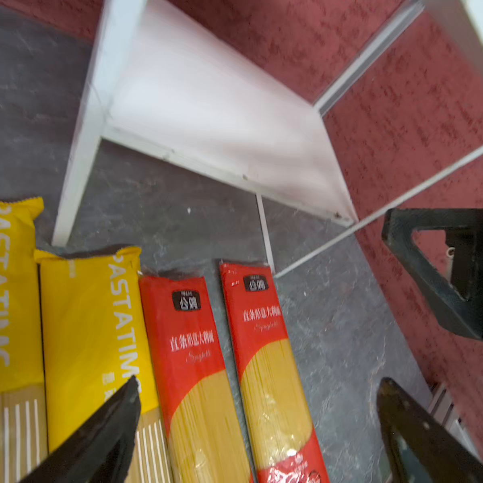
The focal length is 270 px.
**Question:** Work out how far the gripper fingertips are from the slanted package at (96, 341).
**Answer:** The gap is 198 mm.

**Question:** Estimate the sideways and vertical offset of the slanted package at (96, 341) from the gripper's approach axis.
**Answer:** Go 139 mm to the left and 90 mm down.

